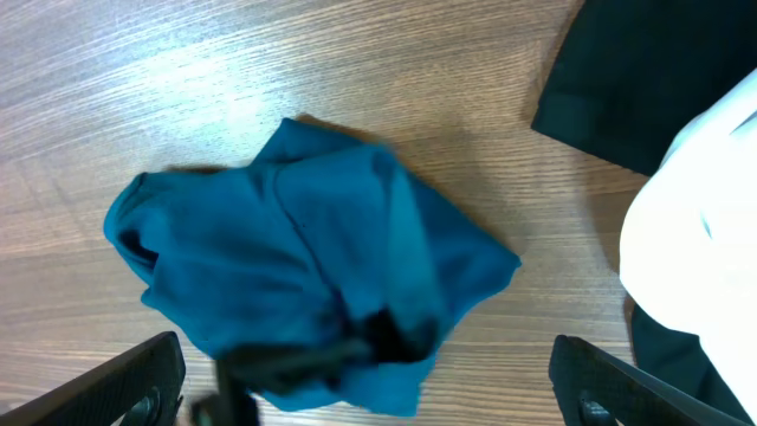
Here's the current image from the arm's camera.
the black cloth at pixel (640, 71) lateral offset relative to the gripper = right: 14.9 centimetres
axial distance tip to the black cloth at pixel (640, 71) = 15.7 centimetres
Up/down (gripper camera) from the gripper axis to the black cloth at pixel (640, 71) = up
